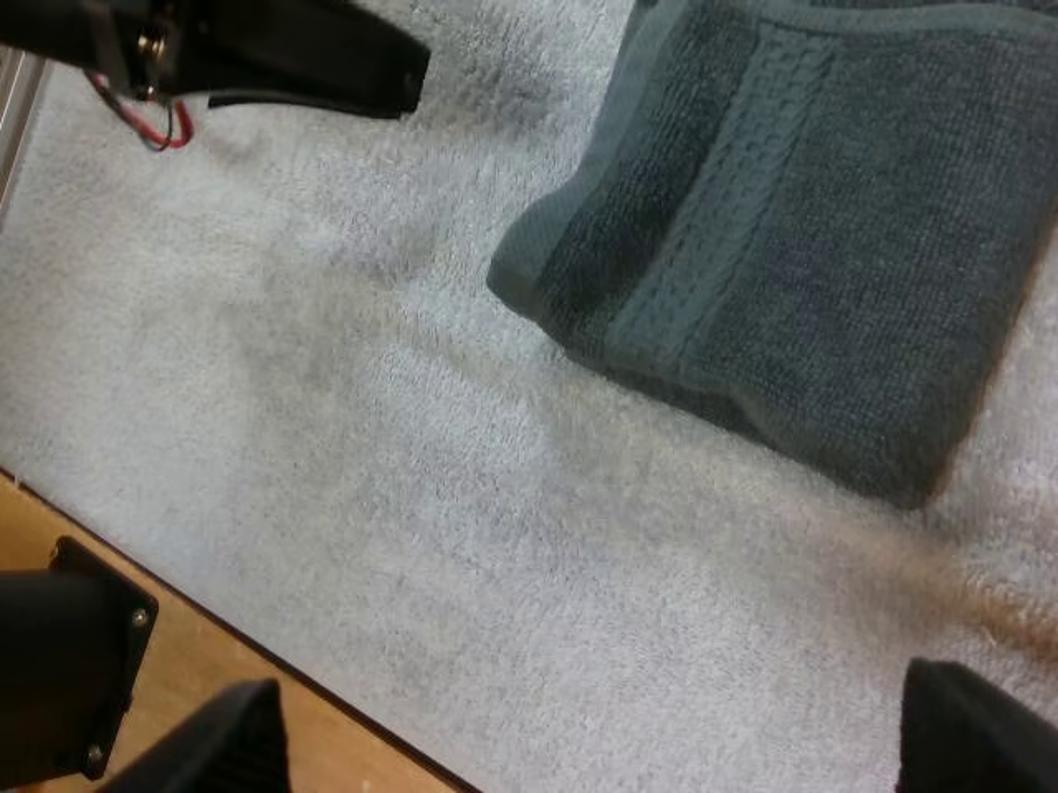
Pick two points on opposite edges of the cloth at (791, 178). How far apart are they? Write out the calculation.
True span ≈ 15.8 cm
Edges: (609, 95), (1024, 285)
Span in the image = √((1024 - 609)² + (285 - 95)²) = 456 px
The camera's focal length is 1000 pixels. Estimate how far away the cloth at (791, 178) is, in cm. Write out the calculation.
Depth = focal length · true span / span in the image = 1000 · 15.8 / 456 = 34.6 cm
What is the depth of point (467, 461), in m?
0.438
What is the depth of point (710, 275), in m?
0.348
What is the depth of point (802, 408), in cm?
33.3
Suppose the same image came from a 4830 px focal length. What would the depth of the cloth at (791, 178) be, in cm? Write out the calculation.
Depth = focal length · true span / span in the image = 4830 · 15.8 / 456 = 167.4 cm
